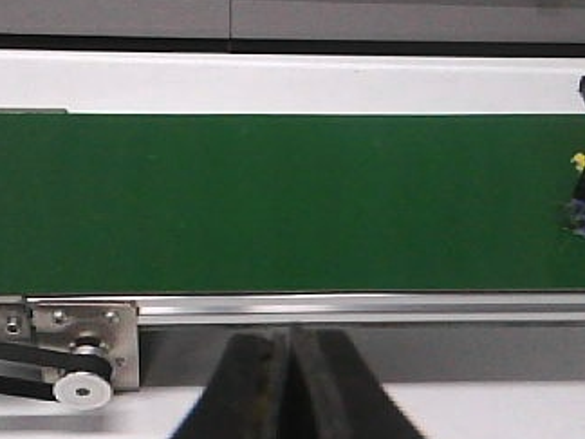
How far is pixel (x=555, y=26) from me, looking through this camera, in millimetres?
Around 716 millimetres.
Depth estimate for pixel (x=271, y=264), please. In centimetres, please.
Around 45.0 centimetres.
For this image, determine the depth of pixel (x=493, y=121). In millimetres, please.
Around 548 millimetres.
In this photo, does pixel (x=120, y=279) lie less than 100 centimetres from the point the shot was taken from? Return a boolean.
True
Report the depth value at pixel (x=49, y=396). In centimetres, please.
Around 43.6 centimetres.
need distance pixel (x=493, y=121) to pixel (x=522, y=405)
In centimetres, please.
Around 17.3 centimetres.
